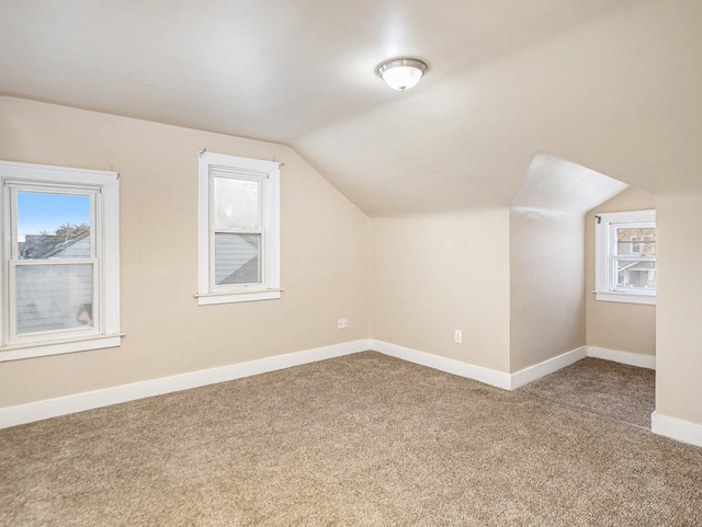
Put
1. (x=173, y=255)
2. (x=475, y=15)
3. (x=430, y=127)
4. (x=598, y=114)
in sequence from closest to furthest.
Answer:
(x=475, y=15)
(x=598, y=114)
(x=430, y=127)
(x=173, y=255)

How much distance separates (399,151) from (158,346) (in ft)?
8.84

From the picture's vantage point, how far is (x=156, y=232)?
11.9 ft

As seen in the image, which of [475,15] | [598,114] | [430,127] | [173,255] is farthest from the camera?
[173,255]

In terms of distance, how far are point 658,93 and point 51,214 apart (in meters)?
4.09

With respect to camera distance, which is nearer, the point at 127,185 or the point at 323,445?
the point at 323,445

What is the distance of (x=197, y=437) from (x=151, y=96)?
94.5 inches

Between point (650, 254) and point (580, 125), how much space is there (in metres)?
2.70

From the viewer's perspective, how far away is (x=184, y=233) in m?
3.79

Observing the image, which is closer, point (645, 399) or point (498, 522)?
point (498, 522)

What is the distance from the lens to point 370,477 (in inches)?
93.2

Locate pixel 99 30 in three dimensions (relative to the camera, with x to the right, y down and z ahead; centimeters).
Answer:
(-125, -116, 210)

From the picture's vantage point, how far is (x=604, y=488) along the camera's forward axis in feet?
7.35

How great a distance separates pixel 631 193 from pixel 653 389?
2001 millimetres

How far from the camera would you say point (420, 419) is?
3139 millimetres

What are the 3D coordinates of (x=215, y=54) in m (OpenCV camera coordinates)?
(-0.75, -1.16, 2.33)

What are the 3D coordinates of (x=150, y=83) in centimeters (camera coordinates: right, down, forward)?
(-131, -118, 275)

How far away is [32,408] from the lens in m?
3.11

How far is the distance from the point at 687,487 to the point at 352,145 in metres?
3.27

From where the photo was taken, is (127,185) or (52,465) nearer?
(52,465)

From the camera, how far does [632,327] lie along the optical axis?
453 cm

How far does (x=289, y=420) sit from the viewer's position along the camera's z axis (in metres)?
3.14

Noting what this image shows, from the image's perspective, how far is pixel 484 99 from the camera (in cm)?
269
